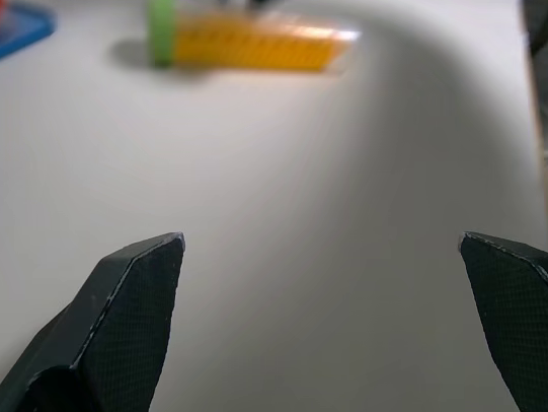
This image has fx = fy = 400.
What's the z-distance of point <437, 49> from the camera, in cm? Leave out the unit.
28.8

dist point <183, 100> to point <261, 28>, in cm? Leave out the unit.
5.9

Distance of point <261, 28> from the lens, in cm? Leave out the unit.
20.9

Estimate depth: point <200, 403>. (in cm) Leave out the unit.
8.8

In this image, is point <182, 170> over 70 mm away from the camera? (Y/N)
Y.

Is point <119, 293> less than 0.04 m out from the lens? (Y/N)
N.

